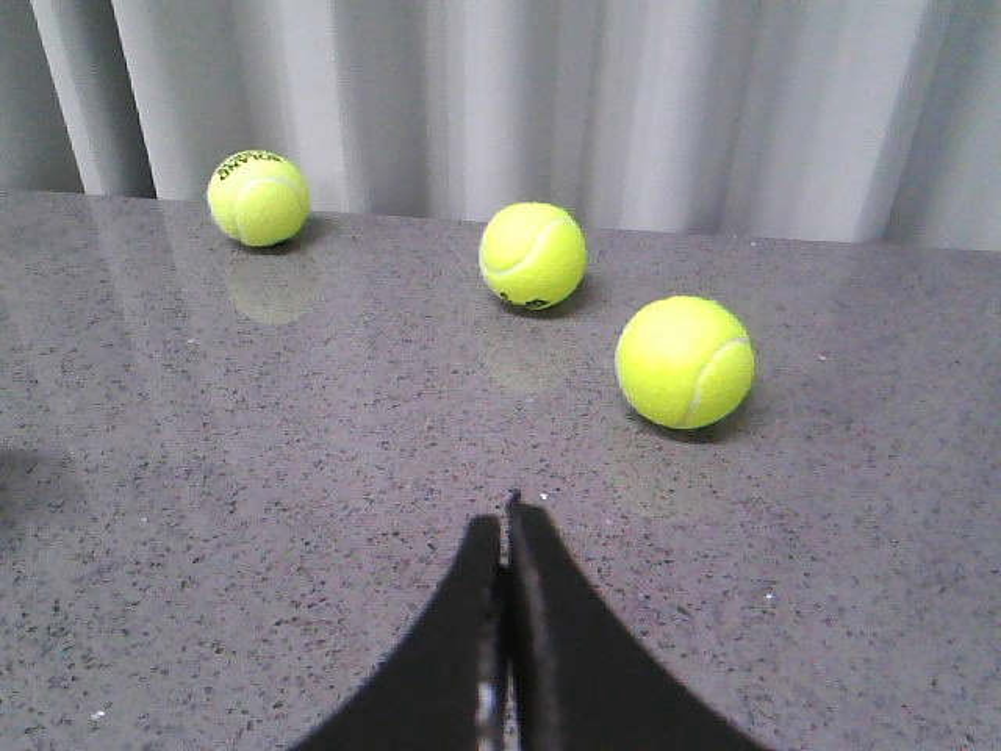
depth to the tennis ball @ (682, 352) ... 36 cm.
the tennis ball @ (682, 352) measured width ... 7 cm.
